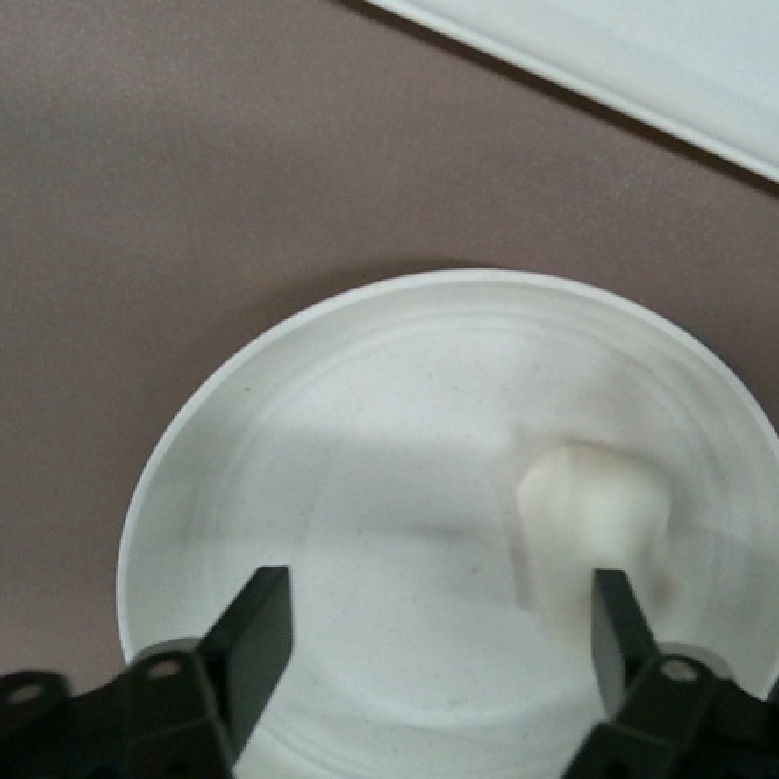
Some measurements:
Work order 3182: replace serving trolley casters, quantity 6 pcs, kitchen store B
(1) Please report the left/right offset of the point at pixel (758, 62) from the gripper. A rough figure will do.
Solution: Right by 9cm.
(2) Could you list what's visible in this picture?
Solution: A round white dish with a pale, rounded object in it, part of another white dish or tray, a brown surface, and two dark gripper fingers.
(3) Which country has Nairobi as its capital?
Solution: Kenya
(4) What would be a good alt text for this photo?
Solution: A dark gripper reaches over a round, light-coloured dish holding a smooth, pale item.
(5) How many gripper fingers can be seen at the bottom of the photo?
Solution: Two gripper fingers can be seen.
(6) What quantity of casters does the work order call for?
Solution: 6 pcs
